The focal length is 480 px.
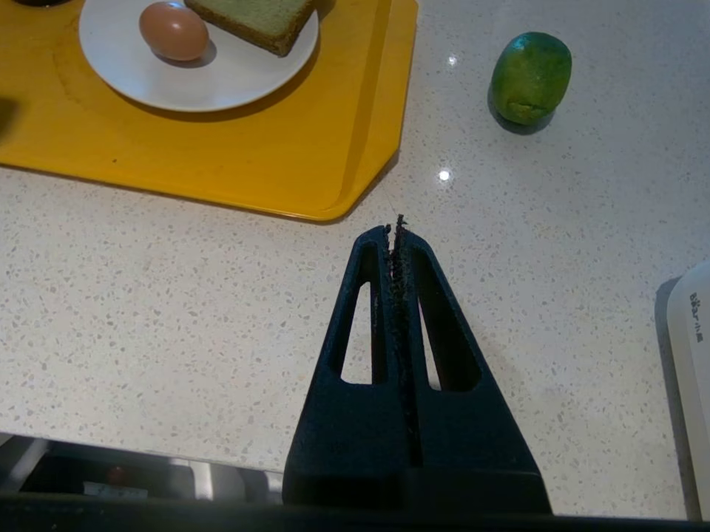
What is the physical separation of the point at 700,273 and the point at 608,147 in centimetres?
12.0

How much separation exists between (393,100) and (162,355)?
22.3 cm

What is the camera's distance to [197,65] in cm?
36.4

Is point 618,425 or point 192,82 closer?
point 618,425

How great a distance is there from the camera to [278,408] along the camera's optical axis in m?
0.281

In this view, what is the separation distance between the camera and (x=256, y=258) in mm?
314

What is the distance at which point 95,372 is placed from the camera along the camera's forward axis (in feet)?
0.922

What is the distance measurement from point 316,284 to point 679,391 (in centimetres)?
23.4

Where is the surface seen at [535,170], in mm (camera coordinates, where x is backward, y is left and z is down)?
(-347, -130, -69)

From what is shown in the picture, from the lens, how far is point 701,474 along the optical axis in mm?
265

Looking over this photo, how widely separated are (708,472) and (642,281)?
4.61 inches

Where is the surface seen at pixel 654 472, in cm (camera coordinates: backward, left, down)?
(-27.6, -17.3, 11.9)

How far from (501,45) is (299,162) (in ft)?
0.647

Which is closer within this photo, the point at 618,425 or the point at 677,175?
the point at 618,425

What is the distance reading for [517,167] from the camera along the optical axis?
347 millimetres

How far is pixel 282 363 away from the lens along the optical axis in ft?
0.947

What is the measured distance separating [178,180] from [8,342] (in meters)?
0.148

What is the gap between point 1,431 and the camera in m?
0.265

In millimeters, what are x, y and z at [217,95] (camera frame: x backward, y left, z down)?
(-352, 103, -127)

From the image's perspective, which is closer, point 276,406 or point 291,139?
point 276,406

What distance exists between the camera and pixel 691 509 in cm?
27.4
